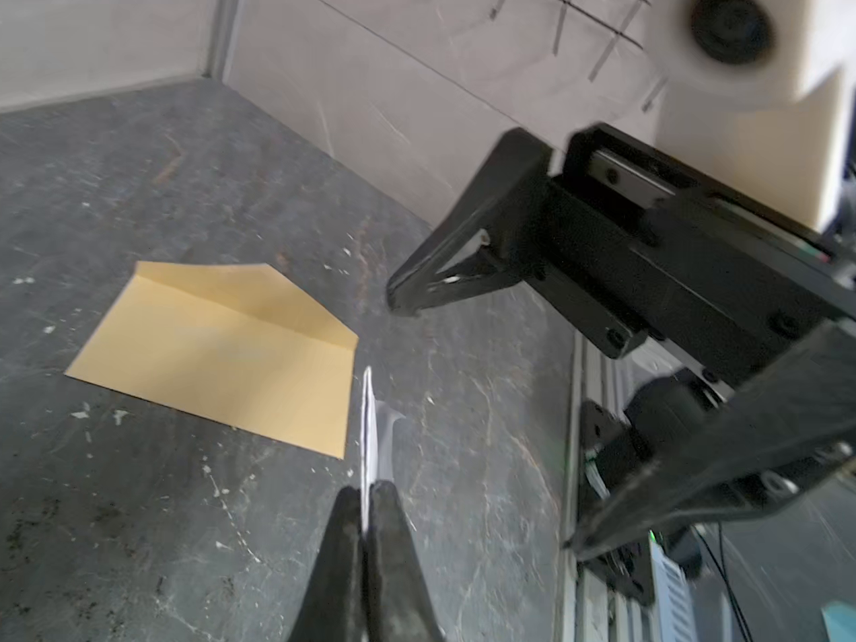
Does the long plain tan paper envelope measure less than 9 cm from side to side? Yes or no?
no
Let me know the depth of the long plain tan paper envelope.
That's 40.4 cm.
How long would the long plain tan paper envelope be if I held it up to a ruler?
Maybe 22.2 cm.
